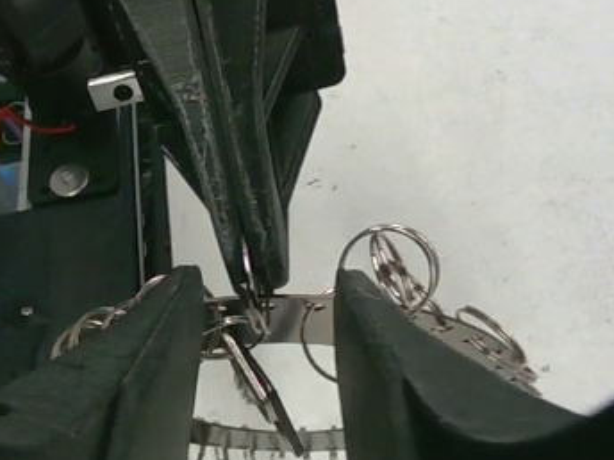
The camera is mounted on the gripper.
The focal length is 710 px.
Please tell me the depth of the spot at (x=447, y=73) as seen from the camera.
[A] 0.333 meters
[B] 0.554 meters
B

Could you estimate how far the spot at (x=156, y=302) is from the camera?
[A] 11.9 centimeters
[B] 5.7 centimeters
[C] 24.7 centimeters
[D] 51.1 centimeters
A

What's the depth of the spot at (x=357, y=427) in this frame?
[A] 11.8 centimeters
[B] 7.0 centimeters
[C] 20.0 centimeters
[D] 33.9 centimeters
A

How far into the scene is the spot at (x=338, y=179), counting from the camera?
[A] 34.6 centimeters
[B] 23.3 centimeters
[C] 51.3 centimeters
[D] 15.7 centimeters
C

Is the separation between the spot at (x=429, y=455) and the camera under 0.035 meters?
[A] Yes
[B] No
B

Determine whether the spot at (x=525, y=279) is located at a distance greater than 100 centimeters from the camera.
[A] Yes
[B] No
B

